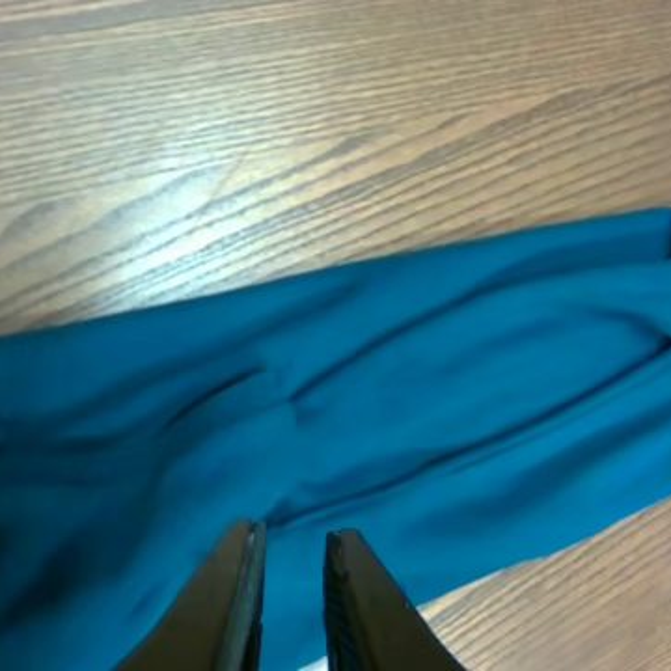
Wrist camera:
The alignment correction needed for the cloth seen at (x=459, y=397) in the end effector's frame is 10.2 cm right and 13.1 cm down.
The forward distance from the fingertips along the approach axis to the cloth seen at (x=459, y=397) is 25.6 cm.
